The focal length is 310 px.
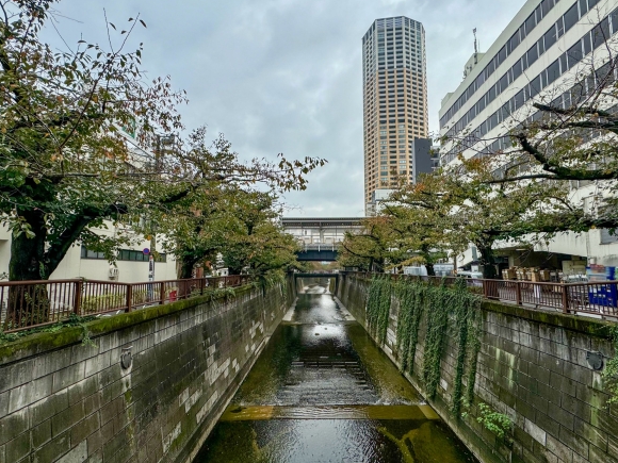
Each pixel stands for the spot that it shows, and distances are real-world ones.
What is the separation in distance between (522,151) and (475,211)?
5.97m

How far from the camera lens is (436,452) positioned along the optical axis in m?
9.86

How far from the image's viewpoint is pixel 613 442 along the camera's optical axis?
5.57 meters

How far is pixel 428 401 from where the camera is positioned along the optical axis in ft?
43.4

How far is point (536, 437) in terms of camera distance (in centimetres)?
731

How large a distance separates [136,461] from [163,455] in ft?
4.22

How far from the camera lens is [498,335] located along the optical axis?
9564 mm

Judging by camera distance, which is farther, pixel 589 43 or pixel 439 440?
pixel 589 43

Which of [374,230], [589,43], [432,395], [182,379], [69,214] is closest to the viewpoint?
[69,214]

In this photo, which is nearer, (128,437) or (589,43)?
(128,437)

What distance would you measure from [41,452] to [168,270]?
1037 inches

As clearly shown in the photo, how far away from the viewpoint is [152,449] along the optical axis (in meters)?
7.55

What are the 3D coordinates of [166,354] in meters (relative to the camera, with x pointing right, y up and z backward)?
(-4.16, -3.61, -9.05)

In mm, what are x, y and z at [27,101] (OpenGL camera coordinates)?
(-4743, 2184, -5189)

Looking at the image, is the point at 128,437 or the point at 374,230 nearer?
the point at 128,437

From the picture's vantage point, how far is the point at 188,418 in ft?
31.9

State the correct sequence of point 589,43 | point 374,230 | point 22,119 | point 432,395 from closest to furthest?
point 22,119
point 432,395
point 589,43
point 374,230

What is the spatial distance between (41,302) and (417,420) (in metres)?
12.5

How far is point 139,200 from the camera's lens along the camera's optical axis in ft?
21.2

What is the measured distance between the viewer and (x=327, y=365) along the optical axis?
750 inches

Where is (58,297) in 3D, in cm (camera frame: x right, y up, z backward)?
(-458, -121, -562)

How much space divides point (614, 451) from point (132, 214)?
10.1 metres

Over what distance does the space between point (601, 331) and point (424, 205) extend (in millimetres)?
10869
